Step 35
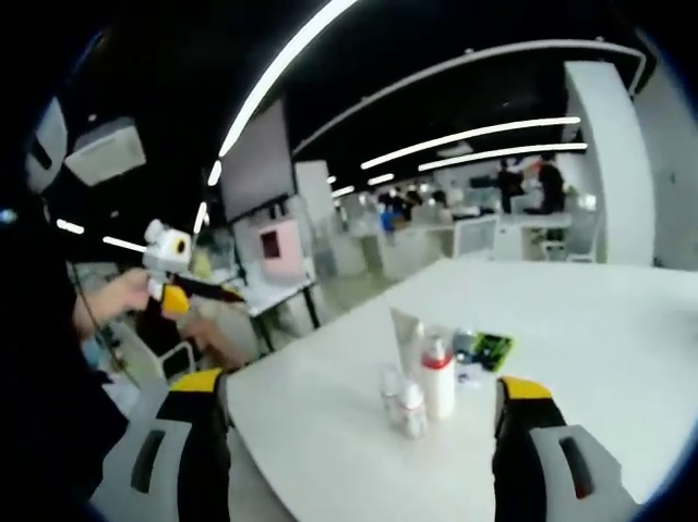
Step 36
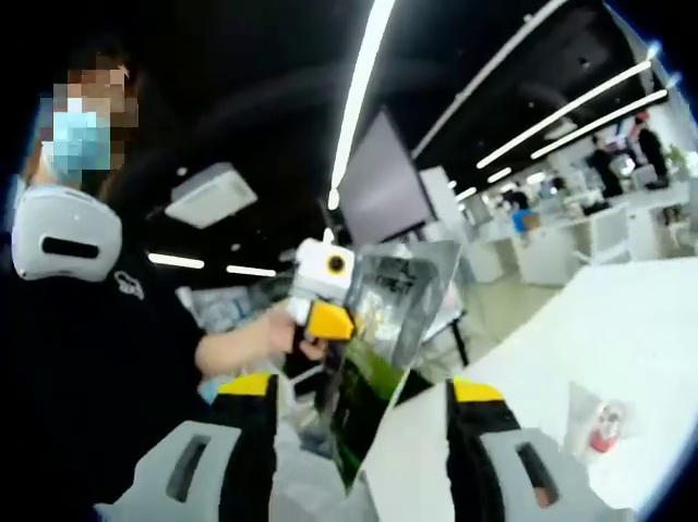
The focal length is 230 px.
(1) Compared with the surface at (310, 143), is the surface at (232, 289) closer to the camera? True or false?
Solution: false
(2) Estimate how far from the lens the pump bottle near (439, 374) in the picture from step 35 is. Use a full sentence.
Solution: As far as I can tell, the pump bottle near (439, 374) in the picture from step 35 is 278mm from the camera.
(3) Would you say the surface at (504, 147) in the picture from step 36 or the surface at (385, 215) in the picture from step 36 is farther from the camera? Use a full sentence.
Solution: Of the surface at (504, 147) in the picture from step 36 and the surface at (385, 215) in the picture from step 36, the more remote from the camera is the surface at (504, 147) in the picture from step 36.
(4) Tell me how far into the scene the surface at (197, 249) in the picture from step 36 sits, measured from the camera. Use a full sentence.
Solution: The camera's distance to the surface at (197, 249) in the picture from step 36 comes out to 3724mm.
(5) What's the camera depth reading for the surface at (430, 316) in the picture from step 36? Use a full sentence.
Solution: The scene depth at the surface at (430, 316) in the picture from step 36 is 94mm.
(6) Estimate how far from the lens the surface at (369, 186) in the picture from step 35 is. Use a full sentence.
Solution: The surface at (369, 186) in the picture from step 35 has a depth from the camera of 5304mm.
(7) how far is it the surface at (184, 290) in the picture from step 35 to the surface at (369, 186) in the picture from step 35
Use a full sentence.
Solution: Going straight from the surface at (184, 290) in the picture from step 35 to the surface at (369, 186) in the picture from step 35 covers 5460mm.
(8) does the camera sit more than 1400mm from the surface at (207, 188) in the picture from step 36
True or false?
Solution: true
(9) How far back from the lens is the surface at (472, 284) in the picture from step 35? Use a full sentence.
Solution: The estimated depth of the surface at (472, 284) in the picture from step 35 from the camera is 810mm.
